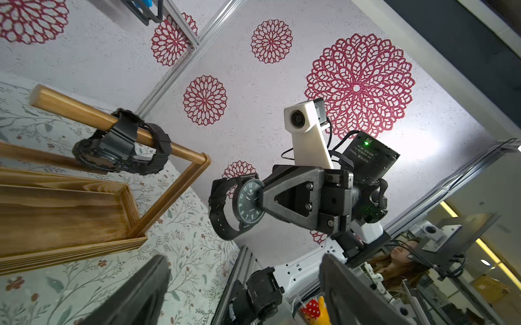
[request] How far past the fingertips, in the pointing direction, is the watch at column 247, row 201?
[reply] 2.7 inches.
